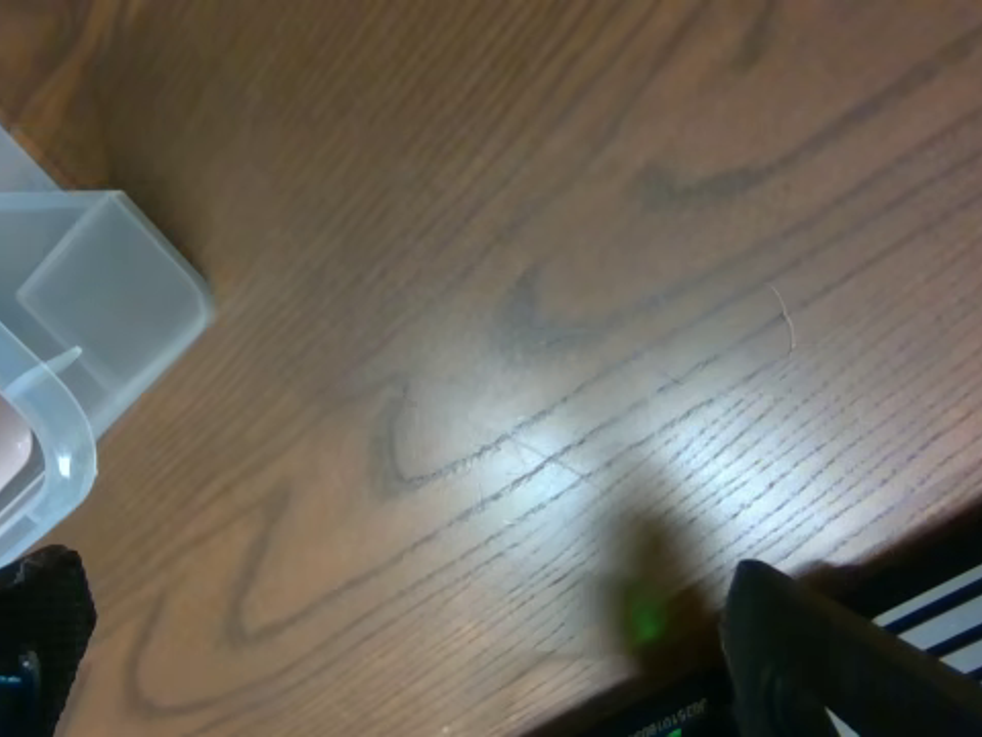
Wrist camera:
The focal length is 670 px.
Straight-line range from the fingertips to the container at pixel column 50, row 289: 27 cm.
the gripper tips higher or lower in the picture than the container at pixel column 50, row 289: Lower.
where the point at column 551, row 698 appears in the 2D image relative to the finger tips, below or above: Below.
